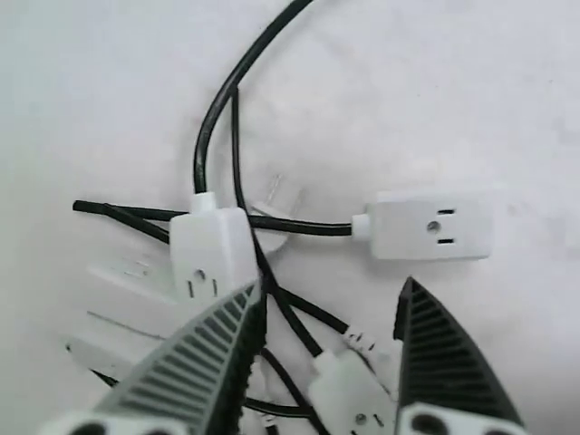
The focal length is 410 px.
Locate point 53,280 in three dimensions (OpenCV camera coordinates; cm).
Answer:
(-10.4, 3.1, 18.9)

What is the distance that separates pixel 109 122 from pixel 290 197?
80 millimetres

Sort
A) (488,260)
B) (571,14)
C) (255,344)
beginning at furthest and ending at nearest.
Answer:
1. (488,260)
2. (571,14)
3. (255,344)

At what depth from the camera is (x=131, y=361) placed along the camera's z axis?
0.18 meters

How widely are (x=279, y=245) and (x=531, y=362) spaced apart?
12.7 centimetres

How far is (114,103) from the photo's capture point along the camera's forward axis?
166 mm

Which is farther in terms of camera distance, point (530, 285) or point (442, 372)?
point (530, 285)

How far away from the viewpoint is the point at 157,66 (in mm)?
162

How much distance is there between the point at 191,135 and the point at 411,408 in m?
0.13

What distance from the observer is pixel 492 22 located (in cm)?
15.2

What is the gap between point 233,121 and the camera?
0.17 m

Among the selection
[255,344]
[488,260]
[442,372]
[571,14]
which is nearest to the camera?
[442,372]

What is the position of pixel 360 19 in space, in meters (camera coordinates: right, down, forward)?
(0.029, -0.072, 0.154)

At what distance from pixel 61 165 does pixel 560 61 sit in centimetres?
20.0

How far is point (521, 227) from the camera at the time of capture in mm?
170

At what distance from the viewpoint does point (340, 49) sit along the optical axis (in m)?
0.16

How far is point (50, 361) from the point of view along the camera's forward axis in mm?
202

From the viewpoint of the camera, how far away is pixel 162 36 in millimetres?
159

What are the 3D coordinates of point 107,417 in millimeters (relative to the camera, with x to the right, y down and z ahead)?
(-31, 37, 75)

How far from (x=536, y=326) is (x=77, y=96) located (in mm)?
218

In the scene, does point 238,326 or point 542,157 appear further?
point 542,157

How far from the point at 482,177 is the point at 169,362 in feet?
0.45
